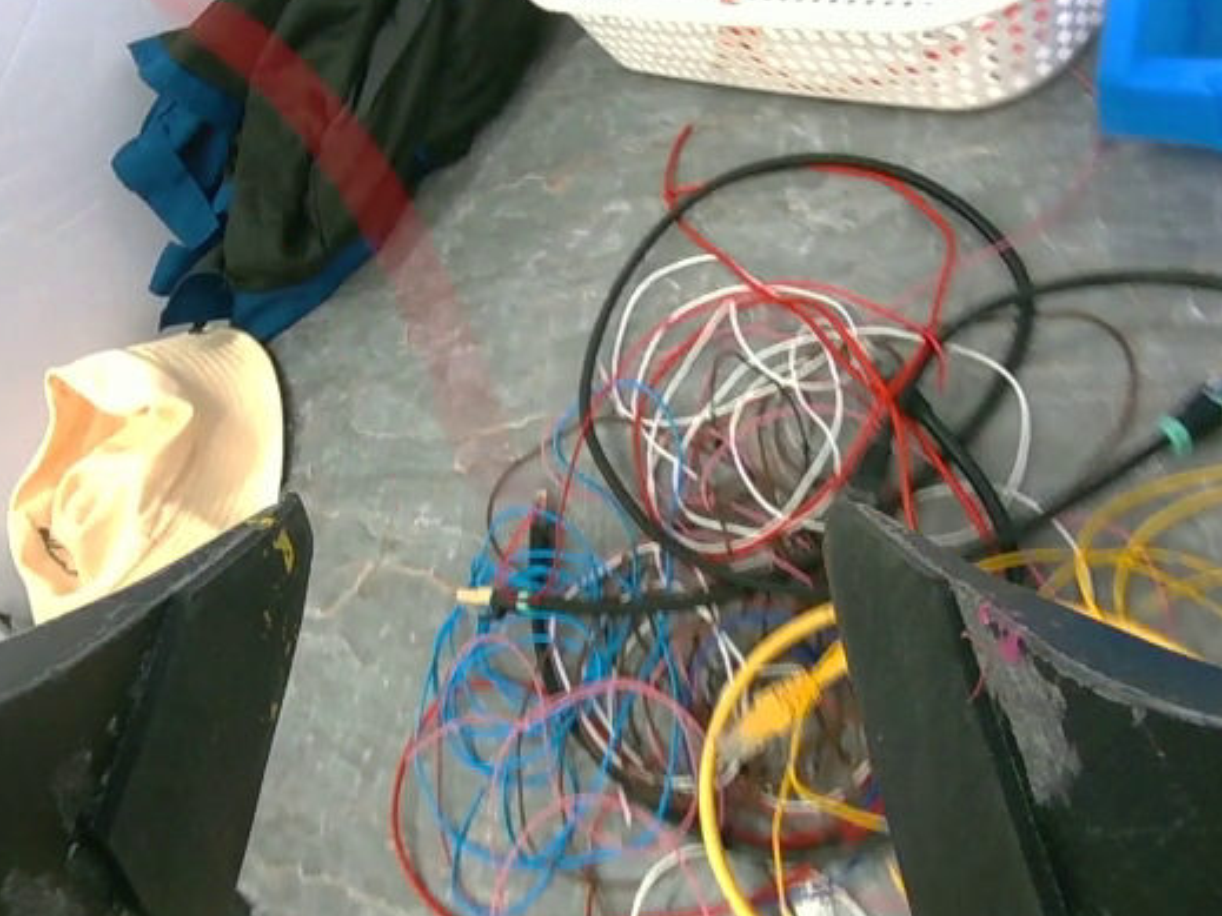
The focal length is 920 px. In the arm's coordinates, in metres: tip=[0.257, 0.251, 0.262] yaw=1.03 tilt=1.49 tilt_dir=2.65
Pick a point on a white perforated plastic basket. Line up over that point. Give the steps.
White perforated plastic basket: pixel (968, 22)
Where the gripper would land: (925, 801)
Offset right in the image ~ 0.100 m
Offset up in the image ~ 0.278 m
Image right, in the arm's axes = (cos(yaw), sin(yaw)) = (cos(1.03), sin(1.03)) = (0.515, 0.857)
Image up, in the arm's axes = (-sin(yaw), cos(yaw)) = (-0.857, 0.515)
Move = offset right * image right + offset up * image up = 0.100 * (0.515, 0.857) + 0.278 * (-0.857, 0.515) = (-0.187, 0.229) m
Target = tip + move = (0.257, 0.251) + (-0.187, 0.229) = (0.070, 0.480) m
Distance to move = sqrt((-0.187)**2 + 0.229**2) = 0.296 m
Lined up before the move (within 0.02 m)? 0.296 >= 0.02, so no
